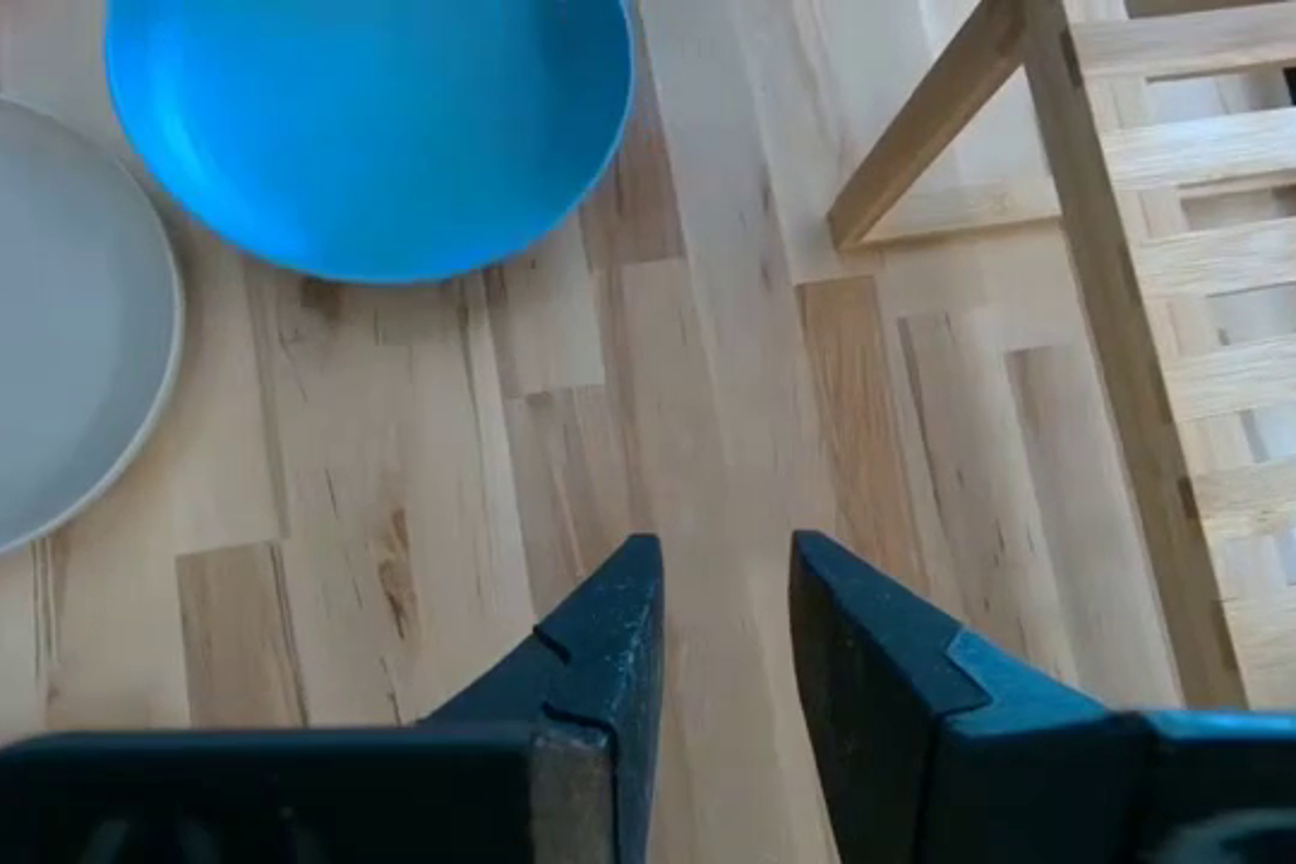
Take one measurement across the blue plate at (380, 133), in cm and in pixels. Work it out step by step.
True span: about 17.9 cm
Edge pixels: (130, 141), (618, 141)
Apparent span = 618 - 130 = 488 px
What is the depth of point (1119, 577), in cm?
34.2
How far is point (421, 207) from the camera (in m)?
0.32
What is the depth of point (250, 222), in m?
0.30
